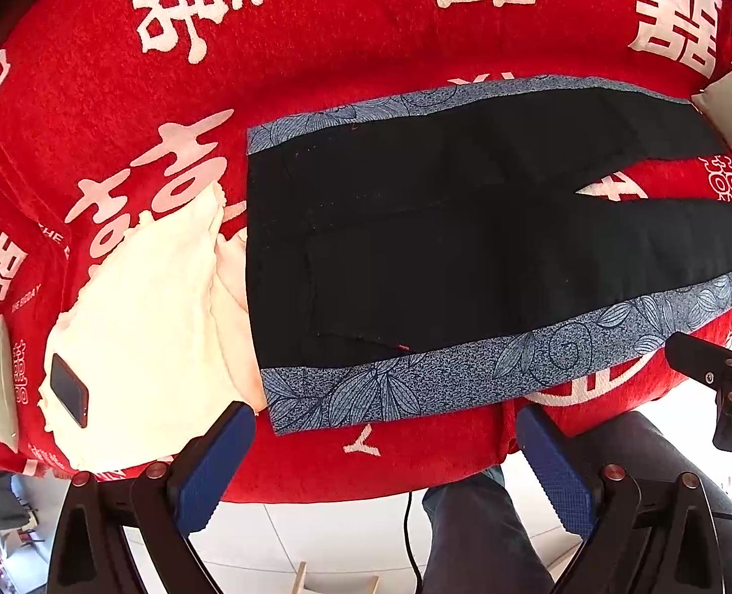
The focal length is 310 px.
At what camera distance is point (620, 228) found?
226mm

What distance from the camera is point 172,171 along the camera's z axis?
0.396 m

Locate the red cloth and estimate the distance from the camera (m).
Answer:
(330, 60), 0.336 m

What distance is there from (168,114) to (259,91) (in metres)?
0.148

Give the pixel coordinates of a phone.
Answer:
[69,391]

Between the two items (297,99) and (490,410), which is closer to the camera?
(490,410)

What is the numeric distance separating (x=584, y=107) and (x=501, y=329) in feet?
1.014

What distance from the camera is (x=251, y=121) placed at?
0.404 metres

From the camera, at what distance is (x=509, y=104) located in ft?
0.938

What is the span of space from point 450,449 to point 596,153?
35.2 cm

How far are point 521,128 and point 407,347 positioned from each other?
0.861ft

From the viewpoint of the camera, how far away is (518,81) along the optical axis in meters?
0.297

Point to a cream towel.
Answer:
(143, 313)

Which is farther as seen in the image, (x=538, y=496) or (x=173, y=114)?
(x=538, y=496)

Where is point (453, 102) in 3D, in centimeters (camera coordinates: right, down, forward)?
(10.0, -23.3, 30.9)

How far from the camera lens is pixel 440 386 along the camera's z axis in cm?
25.1

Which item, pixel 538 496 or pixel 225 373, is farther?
pixel 538 496

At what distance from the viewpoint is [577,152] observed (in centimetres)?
25.1

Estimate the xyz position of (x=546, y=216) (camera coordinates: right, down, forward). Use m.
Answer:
(0.163, -0.076, 0.245)

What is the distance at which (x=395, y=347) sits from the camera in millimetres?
259
